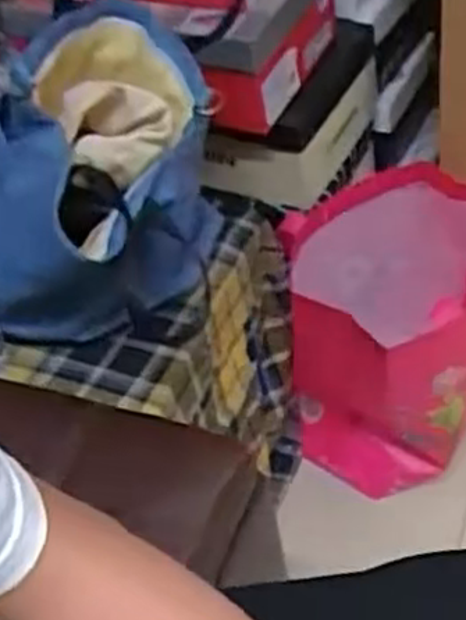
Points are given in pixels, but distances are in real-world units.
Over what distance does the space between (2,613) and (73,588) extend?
0.103ft

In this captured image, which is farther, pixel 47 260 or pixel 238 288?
pixel 238 288

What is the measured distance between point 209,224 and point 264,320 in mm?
125

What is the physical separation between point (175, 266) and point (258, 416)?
31.7 cm

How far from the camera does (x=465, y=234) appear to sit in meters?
1.011

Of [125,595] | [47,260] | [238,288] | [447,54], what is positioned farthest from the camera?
[447,54]

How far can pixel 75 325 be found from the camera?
2.829 feet

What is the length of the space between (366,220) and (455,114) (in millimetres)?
194

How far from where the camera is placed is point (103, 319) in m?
0.852

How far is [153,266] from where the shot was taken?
801mm

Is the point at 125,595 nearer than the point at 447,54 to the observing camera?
Yes

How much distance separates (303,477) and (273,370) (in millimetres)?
167

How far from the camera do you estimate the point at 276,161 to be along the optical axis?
43.76 inches

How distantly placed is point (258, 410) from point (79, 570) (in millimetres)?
693

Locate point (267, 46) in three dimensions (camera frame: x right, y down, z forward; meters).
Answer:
(0.036, -0.260, 0.956)

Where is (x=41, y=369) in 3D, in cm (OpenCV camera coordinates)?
(-17.4, 5.5, 87.4)

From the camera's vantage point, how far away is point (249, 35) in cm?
95.4

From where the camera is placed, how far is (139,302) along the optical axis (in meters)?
0.833

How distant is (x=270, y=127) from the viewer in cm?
105.0

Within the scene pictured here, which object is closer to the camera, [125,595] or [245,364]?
[125,595]

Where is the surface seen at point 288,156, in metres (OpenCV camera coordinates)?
(0.065, -0.176, 1.097)

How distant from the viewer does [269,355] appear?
3.478ft

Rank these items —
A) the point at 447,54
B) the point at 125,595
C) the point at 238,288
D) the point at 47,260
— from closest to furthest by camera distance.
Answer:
the point at 125,595
the point at 47,260
the point at 238,288
the point at 447,54
